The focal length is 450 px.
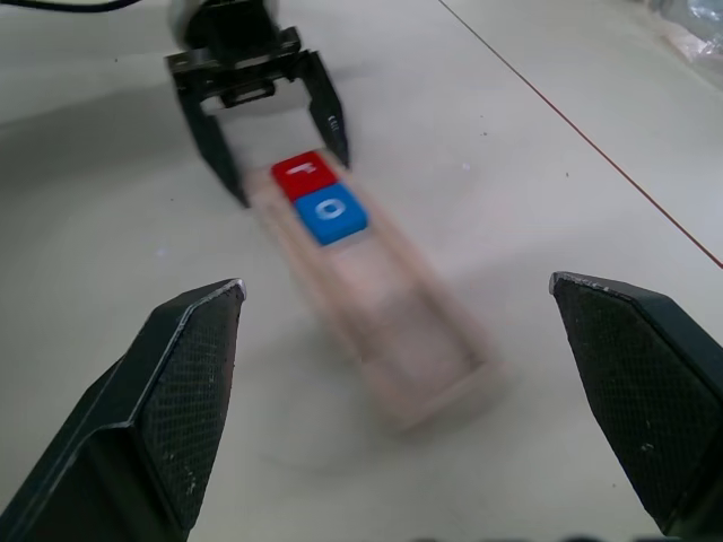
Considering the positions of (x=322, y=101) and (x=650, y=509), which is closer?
(x=650, y=509)

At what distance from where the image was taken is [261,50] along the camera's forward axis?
0.829 ft

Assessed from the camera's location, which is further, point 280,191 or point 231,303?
point 280,191

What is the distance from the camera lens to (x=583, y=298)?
8.9cm

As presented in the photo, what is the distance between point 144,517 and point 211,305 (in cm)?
3.5

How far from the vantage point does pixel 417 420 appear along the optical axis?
187mm

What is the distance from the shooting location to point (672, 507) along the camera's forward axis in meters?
0.065

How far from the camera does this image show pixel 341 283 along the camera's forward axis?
0.225 meters

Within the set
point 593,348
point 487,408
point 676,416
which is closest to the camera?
point 676,416

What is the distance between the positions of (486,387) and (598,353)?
0.391ft

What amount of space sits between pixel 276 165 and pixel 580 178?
0.634ft

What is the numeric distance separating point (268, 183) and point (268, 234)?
39 mm

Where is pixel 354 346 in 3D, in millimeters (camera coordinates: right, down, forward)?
(-1, 35, 205)

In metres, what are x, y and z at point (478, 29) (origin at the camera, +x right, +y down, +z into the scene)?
(0.106, -0.210, 0.386)

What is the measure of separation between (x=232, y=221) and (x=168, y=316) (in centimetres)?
18.0

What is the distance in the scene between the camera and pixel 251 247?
0.236m

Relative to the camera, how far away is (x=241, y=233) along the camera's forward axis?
242 mm

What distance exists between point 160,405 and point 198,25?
0.245m

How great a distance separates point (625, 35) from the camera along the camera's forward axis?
391 millimetres

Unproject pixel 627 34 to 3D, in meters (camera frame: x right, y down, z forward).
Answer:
(0.241, -0.210, 0.392)

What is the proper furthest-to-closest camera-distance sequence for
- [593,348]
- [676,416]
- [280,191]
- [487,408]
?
[280,191], [487,408], [593,348], [676,416]

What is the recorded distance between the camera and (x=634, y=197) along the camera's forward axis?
27.9 cm

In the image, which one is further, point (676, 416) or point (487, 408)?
point (487, 408)
